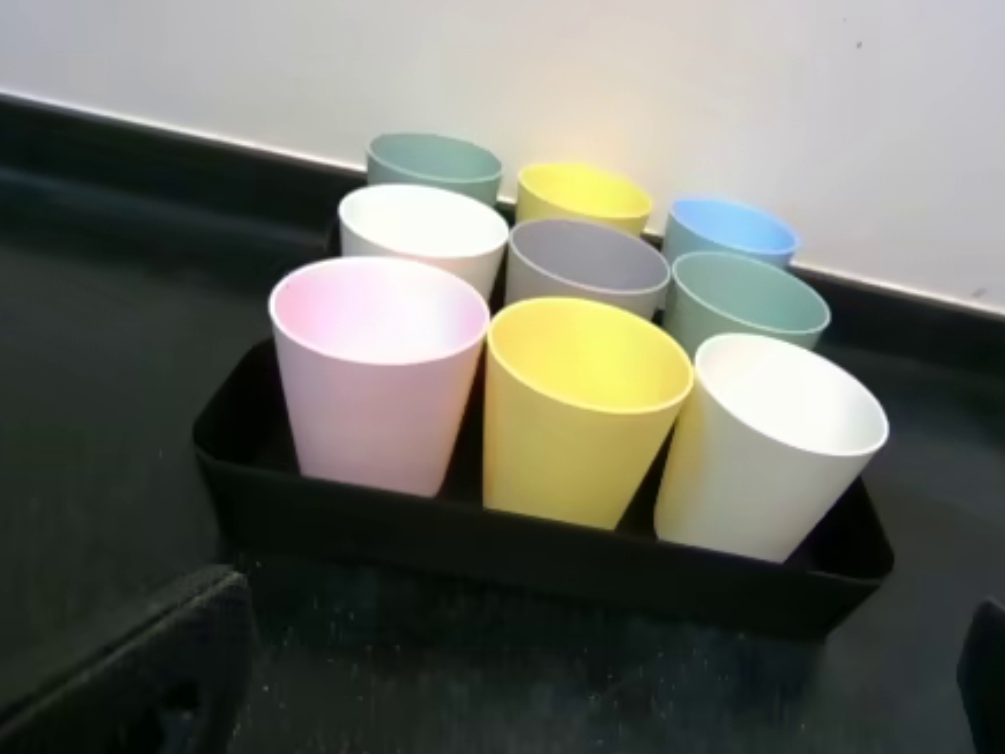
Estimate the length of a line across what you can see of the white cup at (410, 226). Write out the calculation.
Real size ≈ 8.2 cm
Edge pixels: (341, 206), (501, 254)
Size in the image = √((501 - 341)² + (254 - 206)²) = 167 px
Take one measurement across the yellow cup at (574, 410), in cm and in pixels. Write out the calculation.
Real size ≈ 6.9 cm
Edge pixels: (486, 394), (668, 427)
Size in the image = √((668 - 486)² + (427 - 394)²) = 185 px
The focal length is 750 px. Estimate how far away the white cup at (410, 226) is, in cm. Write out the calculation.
Distance = focal length · real size / size in the image = 750 · 8.2 / 167 = 36.8 cm
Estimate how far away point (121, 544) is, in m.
0.27
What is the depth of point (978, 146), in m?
0.52
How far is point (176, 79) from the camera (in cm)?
50.5
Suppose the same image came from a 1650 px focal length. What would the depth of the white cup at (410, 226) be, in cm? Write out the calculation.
Distance = focal length · real size / size in the image = 1650 · 8.2 / 167 = 81.0 cm
